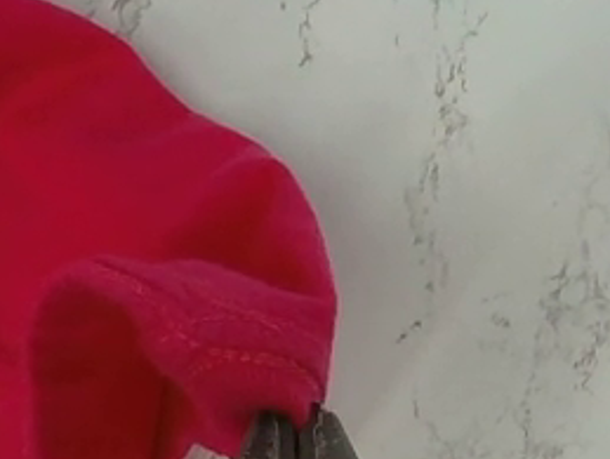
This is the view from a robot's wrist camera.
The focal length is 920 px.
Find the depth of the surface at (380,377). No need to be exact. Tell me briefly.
The distance from the camera to the surface at (380,377) is 28 cm.
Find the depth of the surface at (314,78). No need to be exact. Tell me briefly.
The distance from the camera to the surface at (314,78) is 27 cm.
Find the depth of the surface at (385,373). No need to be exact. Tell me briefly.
The distance from the camera to the surface at (385,373) is 28 cm.
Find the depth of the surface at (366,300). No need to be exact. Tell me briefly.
The distance from the camera to the surface at (366,300) is 27 cm.
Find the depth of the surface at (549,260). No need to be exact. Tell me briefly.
The distance from the camera to the surface at (549,260) is 29 cm.
